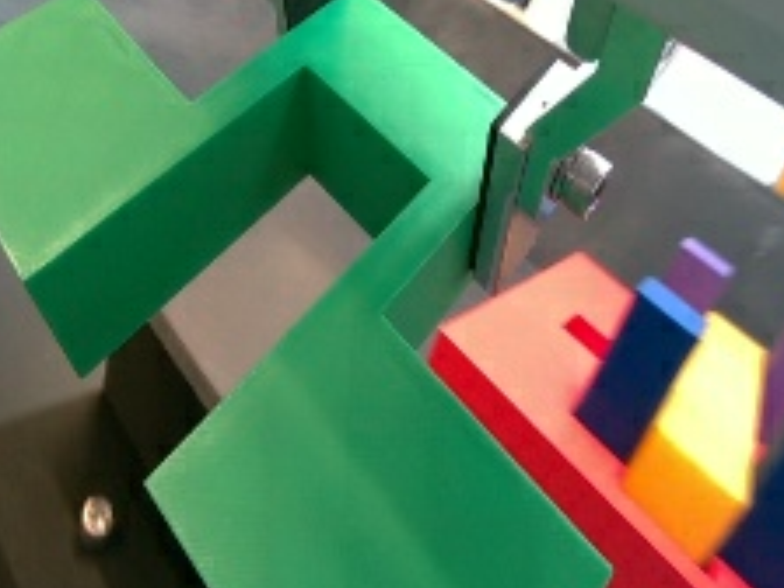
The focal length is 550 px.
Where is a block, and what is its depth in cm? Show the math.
Pixel: (694, 467)
Opposite edges: (660, 413), (753, 463)
Size in the image = sqrt((753 - 660)^2 + (463 - 413)^2) = 106 px
Physical size ≈ 4.4 cm
Distance = focal length * physical size / size in the image = 550 * 4.4 / 106 = 22.8 cm
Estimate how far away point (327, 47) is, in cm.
14.5
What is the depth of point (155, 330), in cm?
19.2
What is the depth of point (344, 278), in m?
0.111
